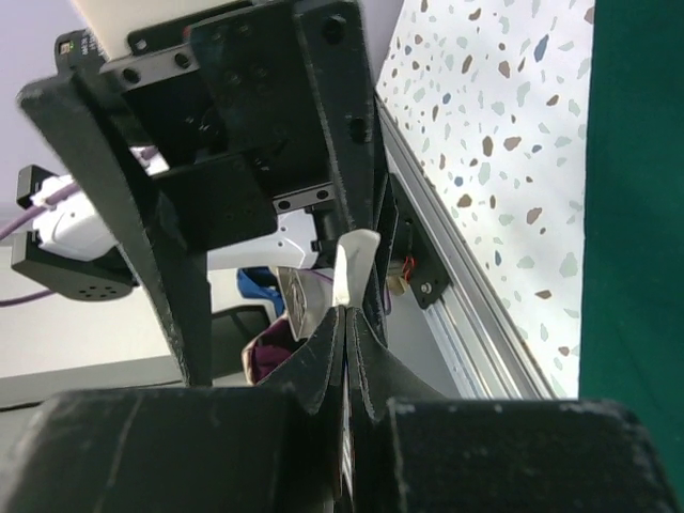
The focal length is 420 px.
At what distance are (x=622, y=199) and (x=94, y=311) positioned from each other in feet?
8.646

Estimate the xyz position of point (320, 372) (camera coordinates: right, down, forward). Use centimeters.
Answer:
(-0.6, 2.2, 8.5)

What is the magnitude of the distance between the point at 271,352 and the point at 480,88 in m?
1.834

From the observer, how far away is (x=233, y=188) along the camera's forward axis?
0.190m

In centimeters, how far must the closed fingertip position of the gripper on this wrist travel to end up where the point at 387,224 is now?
6.4

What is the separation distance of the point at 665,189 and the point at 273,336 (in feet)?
6.470

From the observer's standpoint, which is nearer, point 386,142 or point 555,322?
point 555,322

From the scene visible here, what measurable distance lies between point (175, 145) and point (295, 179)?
0.187 ft

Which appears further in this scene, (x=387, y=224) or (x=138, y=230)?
(x=387, y=224)

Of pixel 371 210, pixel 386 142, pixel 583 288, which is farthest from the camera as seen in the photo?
pixel 386 142

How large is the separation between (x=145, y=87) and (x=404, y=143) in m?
0.460

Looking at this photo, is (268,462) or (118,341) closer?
(268,462)

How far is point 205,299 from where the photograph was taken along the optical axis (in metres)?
0.190

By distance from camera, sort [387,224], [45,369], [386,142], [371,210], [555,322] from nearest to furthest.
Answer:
[371,210] < [387,224] < [555,322] < [386,142] < [45,369]

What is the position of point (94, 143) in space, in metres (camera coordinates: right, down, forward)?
(-0.090, -0.042, 0.146)

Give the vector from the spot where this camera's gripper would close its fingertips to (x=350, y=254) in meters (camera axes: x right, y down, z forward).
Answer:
(0.001, -0.021, -0.007)

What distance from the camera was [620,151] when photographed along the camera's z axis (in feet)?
0.987

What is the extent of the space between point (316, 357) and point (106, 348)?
2572mm

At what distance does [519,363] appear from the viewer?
0.410 meters

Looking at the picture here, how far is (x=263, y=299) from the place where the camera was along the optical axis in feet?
8.399

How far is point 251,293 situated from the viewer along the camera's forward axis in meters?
2.391

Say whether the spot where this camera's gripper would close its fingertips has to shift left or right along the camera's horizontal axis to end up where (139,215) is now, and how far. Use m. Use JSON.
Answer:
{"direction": "left", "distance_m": 0.077}

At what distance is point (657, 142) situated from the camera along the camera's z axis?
27.7cm

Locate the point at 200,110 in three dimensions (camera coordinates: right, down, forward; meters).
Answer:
(-0.063, -0.064, 0.176)

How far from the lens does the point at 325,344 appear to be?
0.337 ft

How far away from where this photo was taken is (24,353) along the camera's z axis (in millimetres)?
2138

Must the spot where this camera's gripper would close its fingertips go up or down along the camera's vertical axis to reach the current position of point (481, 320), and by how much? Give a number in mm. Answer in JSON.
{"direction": "down", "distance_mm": 44}
